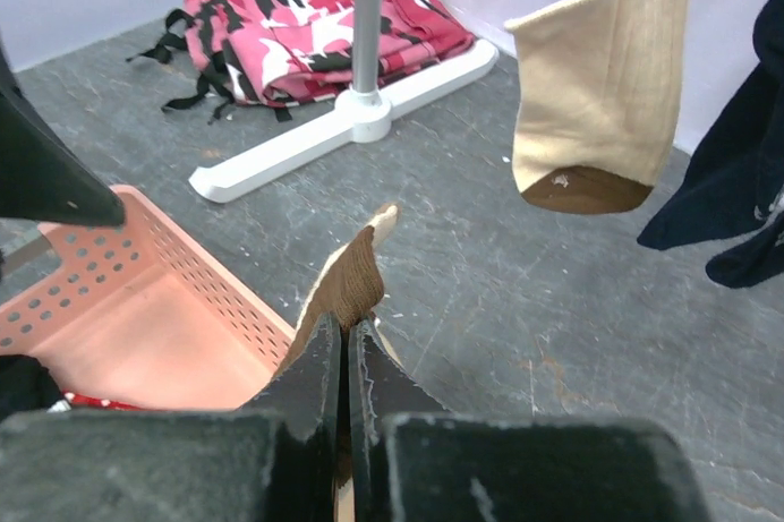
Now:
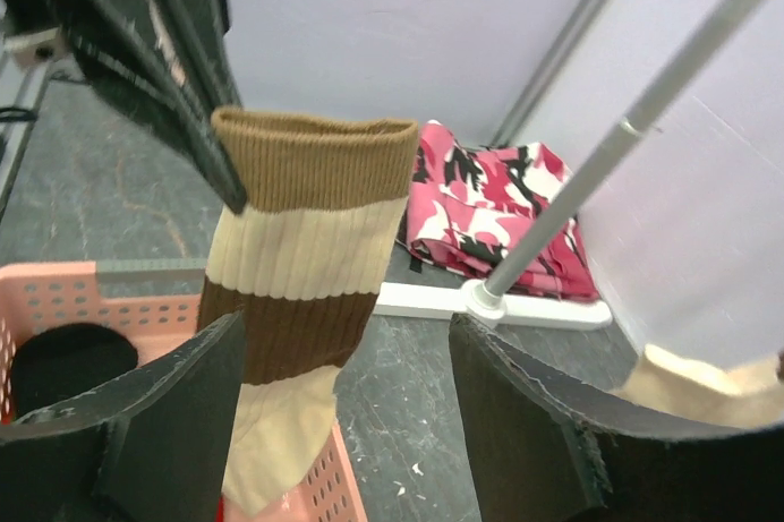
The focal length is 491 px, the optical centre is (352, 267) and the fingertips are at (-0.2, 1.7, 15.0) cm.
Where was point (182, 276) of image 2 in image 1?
[20, 261]
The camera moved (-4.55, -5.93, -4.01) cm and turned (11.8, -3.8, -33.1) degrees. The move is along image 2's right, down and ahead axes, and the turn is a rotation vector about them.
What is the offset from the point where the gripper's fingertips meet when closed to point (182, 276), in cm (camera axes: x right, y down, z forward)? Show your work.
In image 1: (20, 261)
Lens distortion: small
Without the rotation = (20, 261) rotated by (-11.8, 3.8, 33.1) degrees = (95, 193)
Parallax in x = 95 − 182 = -87 px
Pixels from centre = 95 − 352 = -257 px
Depth = (focal length × move right − pixels from centre × move ahead) / parallax = (491 × (-4.55) − (-257) × (-4.01)) / (-87) = (-2234.05 − 1030.57) / (-87) = -3264.62 / (-87) = 37.5 cm
Right of the camera = (x − centre x) × depth / focal length = (182 − 352) × 37.5 / 491 = -13.0 cm
Down from the camera = (y − centre y) × depth / focal length = (276 − 267) × 37.5 / 491 = 0.7 cm
From the fingertips = (right, down, depth) − fingertips = (-13.0, 0.7, 37.5) − (-0.2, 1.7, 15.0) = (-12.8, -1.0, 22.5) cm
Between the fingers? no
